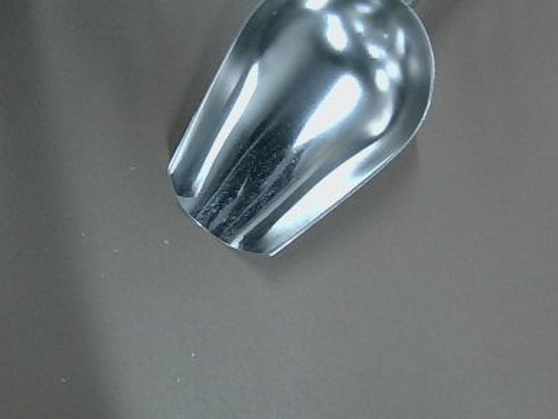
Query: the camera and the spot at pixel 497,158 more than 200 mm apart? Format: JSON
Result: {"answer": true}
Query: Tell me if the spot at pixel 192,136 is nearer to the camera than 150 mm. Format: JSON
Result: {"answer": false}
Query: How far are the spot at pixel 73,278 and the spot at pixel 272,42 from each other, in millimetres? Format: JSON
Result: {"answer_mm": 159}
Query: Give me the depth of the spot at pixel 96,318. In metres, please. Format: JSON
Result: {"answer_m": 0.348}
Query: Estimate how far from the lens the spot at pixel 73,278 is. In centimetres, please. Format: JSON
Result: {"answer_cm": 34.7}
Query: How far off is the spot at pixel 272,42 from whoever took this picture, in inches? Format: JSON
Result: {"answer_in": 12.8}
